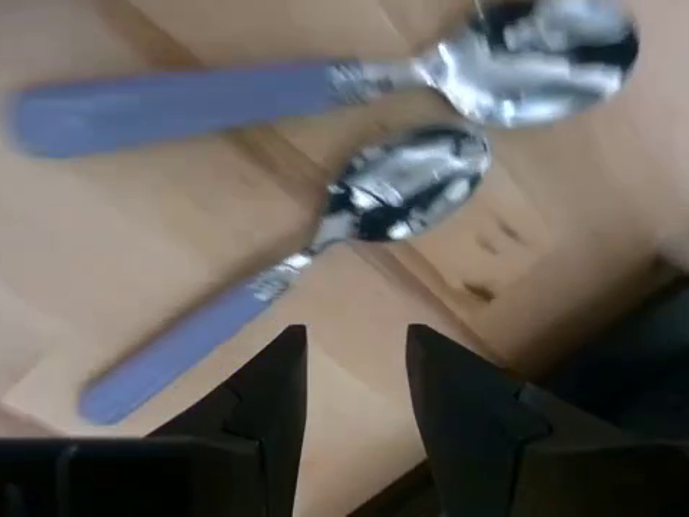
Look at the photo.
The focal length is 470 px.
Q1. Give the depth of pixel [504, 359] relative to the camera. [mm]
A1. I'd say 197 millimeters.

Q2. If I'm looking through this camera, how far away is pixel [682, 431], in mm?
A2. Depth: 162 millimeters.

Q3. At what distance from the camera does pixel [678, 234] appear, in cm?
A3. Roughly 18.1 centimeters from the viewpoint.

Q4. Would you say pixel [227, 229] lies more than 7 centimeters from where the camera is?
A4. yes

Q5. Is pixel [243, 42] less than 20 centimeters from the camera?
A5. yes

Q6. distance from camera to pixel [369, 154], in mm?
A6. Roughly 138 millimeters.

